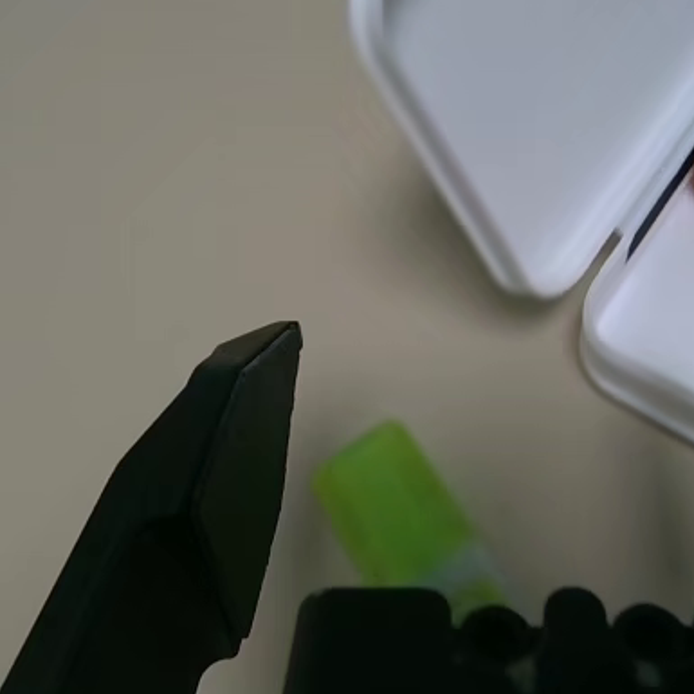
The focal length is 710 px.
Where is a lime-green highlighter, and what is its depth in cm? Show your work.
Location: (404, 532)
Edge pixels: (358, 570), (458, 505)
Apparent span = sqrt((458 - 358)^2 + (570 - 505)^2) = 119 px
True span ≈ 2.5 cm
Distance = focal length * true span / apparent span = 710 * 2.5 / 119 = 14.9 cm
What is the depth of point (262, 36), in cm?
24.3
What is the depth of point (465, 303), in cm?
18.2
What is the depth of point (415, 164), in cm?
20.7
